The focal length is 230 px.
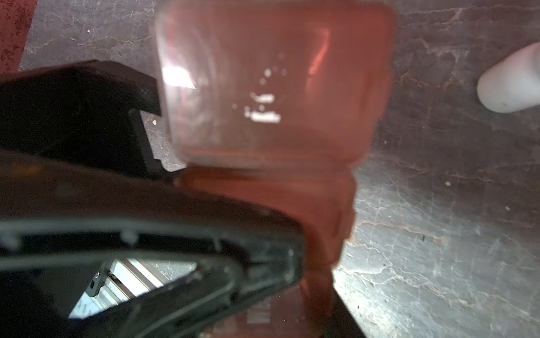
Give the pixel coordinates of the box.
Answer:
(273, 94)

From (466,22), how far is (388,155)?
11.3 cm

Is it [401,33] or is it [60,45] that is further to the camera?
[60,45]

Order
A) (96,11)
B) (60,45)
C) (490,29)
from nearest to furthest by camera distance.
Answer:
(490,29), (96,11), (60,45)

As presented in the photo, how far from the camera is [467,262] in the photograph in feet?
0.631

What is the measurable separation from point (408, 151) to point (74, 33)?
47.4cm

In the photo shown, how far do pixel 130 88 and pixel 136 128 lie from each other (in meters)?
0.017

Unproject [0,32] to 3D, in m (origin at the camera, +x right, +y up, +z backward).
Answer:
(-0.492, 0.232, -0.378)

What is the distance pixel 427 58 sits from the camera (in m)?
0.195

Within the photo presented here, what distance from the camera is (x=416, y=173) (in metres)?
0.200

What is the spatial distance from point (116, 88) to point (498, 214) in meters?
0.256

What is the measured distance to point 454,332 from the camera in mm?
197

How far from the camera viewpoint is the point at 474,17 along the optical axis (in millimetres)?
184

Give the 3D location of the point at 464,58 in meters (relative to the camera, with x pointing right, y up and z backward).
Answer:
(0.152, 0.082, -0.187)

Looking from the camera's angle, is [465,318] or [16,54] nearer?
[465,318]

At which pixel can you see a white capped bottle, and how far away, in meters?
(531,82), 0.138 meters

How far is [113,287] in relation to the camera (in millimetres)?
308

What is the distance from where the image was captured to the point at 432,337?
7.92 inches

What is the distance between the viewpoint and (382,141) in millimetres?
207
